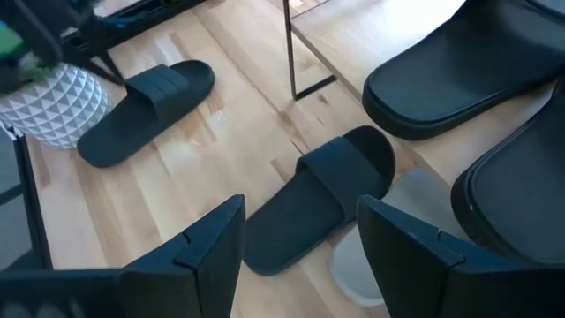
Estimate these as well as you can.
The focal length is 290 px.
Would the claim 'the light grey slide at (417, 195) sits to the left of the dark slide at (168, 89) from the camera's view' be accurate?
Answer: no
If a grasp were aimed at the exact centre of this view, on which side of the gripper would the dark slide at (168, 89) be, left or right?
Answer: left
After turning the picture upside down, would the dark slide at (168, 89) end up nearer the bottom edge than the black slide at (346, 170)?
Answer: yes
